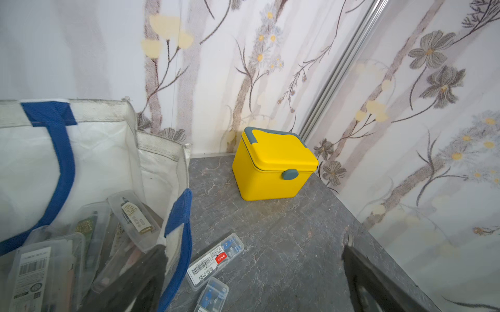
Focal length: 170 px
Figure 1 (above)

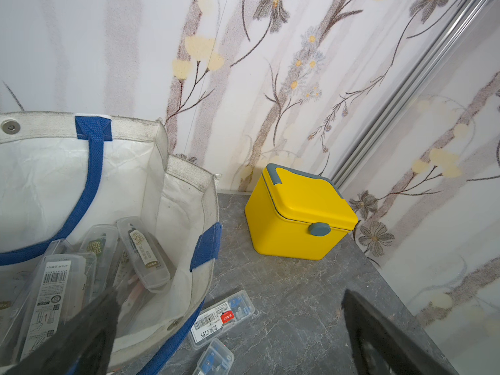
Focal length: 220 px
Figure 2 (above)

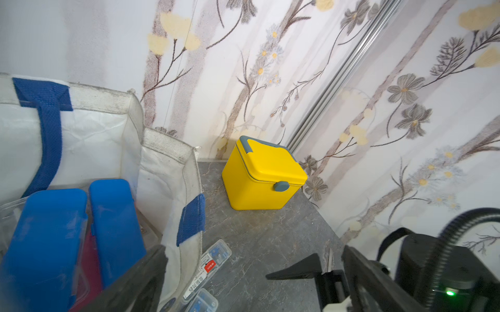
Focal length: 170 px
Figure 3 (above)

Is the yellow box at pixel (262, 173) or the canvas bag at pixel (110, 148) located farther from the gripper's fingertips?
yellow box

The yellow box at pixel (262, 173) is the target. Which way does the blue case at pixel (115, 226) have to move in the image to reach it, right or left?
right

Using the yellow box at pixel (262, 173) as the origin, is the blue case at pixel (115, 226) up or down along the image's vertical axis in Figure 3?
down

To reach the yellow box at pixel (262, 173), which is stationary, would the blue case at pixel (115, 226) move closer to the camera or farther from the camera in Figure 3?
farther

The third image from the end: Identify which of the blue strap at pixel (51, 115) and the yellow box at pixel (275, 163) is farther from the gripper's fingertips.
yellow box

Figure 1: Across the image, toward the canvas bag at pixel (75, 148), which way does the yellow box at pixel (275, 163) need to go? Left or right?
left

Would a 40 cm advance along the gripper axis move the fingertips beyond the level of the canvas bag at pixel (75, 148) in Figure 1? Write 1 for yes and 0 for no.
1

